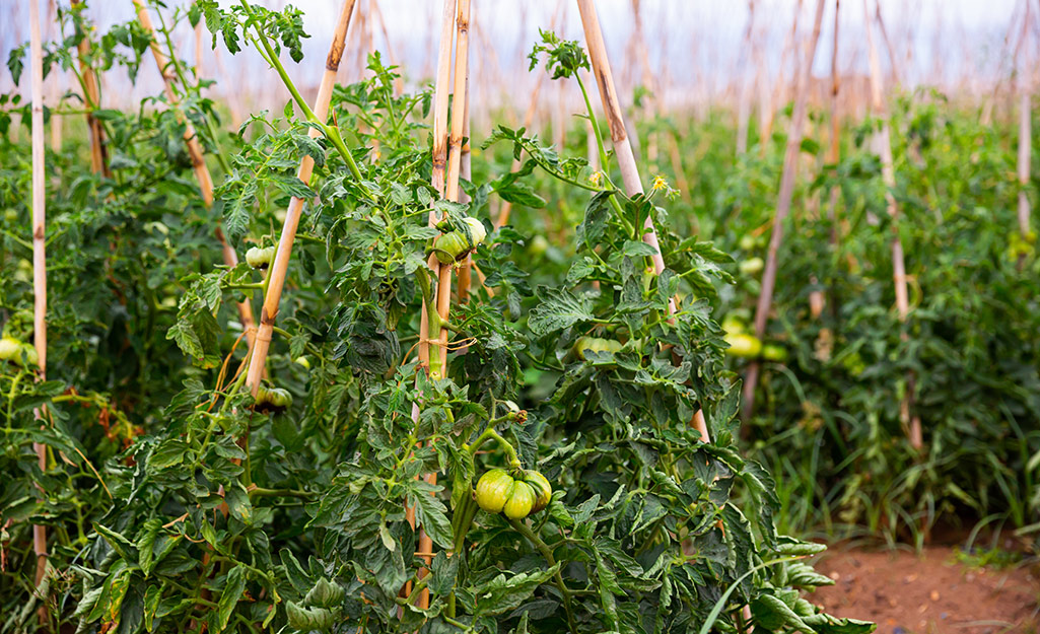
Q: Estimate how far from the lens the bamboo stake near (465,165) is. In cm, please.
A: 151.3 cm
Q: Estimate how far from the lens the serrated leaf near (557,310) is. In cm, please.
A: 136.7 cm
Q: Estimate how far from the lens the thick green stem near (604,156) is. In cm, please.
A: 143.5 cm
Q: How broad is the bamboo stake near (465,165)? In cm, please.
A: 1.6 cm
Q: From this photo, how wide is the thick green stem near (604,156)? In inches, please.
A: 0.4 in
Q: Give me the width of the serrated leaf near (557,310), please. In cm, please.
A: 5.1 cm
